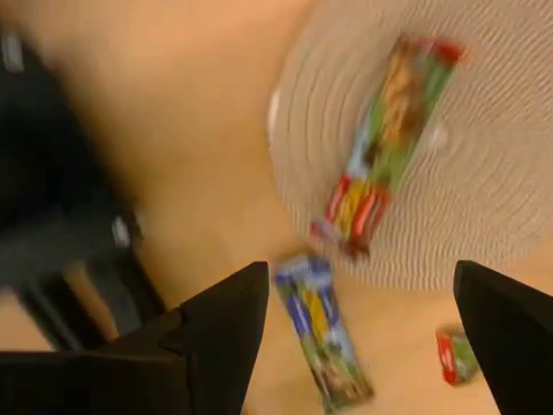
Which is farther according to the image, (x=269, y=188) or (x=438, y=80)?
(x=269, y=188)

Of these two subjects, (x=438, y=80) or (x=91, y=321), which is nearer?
(x=438, y=80)

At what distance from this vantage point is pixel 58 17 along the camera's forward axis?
221mm

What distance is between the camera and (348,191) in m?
0.219

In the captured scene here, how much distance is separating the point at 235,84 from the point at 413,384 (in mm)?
261

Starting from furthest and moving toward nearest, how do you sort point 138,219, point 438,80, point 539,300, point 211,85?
point 138,219, point 211,85, point 438,80, point 539,300

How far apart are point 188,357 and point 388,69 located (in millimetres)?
194

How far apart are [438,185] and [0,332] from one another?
1.034ft

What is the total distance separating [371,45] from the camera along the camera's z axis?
20.6 cm

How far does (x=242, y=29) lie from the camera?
21.4 centimetres

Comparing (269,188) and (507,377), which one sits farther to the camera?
(269,188)

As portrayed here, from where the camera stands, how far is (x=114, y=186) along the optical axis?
23.4 cm

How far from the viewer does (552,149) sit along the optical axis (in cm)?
21.6

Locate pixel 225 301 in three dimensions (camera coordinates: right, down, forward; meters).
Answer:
(-0.010, 0.020, 0.079)

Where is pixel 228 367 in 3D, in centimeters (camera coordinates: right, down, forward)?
(-1.0, 3.3, 7.8)

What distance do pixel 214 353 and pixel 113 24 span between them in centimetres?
21.3

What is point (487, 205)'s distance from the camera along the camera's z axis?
0.230m

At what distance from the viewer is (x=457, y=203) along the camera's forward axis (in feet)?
0.758

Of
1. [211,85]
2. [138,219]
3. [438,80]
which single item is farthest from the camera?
[138,219]

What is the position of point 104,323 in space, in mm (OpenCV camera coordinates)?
(-120, 82, 274)

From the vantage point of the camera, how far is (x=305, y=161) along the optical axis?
0.757ft

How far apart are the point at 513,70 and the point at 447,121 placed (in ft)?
0.152

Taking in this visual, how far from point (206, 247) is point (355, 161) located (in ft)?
0.384
